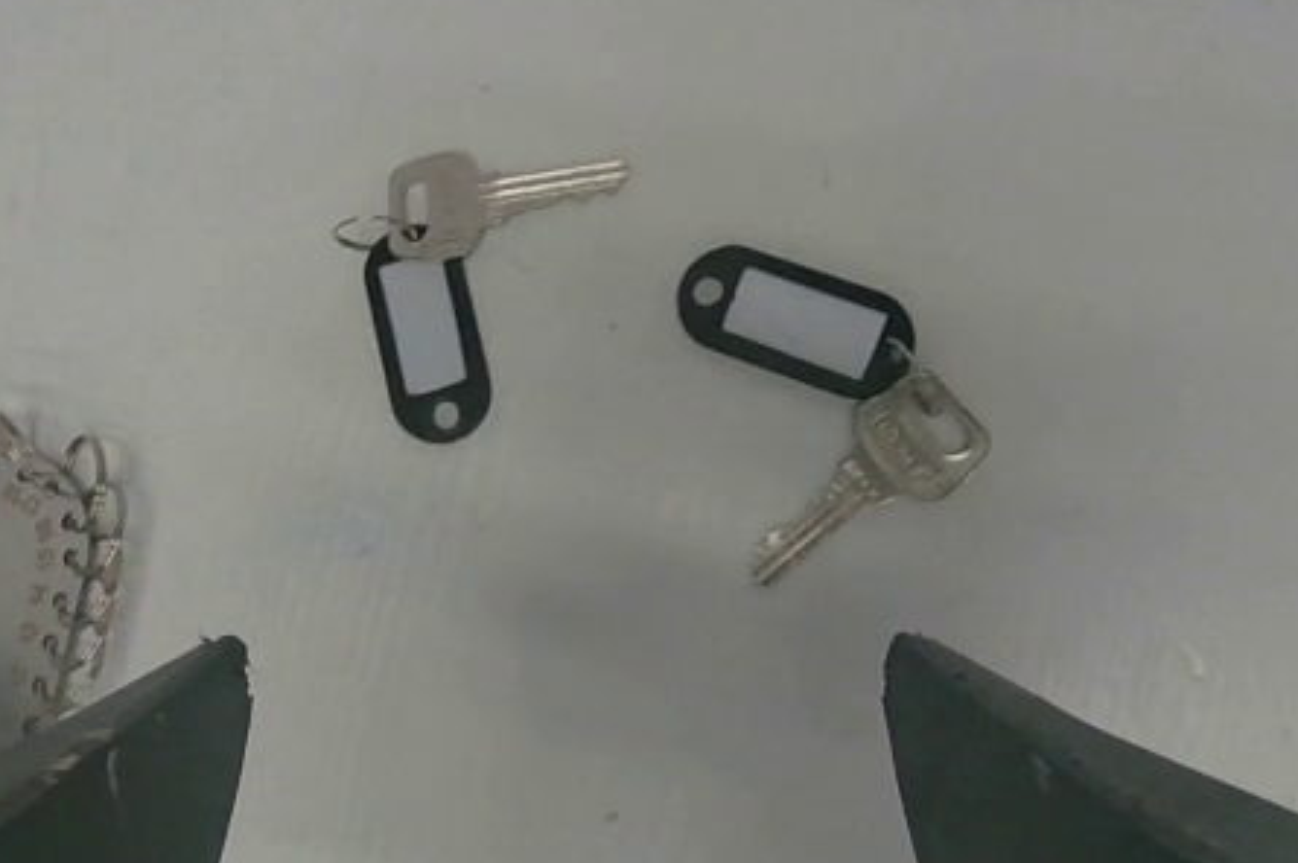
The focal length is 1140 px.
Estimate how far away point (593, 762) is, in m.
0.234
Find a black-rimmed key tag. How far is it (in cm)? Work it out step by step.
Location: (783, 316)
Edges: (681, 284), (907, 359)
Size in pixels = √((907 − 681)² + (359 − 284)²) = 238 px
Actual size ≈ 4.8 cm
Distance from the camera = focal length × actual size ÷ size in pixels = 1140 × 4.8 ÷ 238 = 23.0 cm
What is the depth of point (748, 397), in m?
0.230
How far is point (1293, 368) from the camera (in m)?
0.207
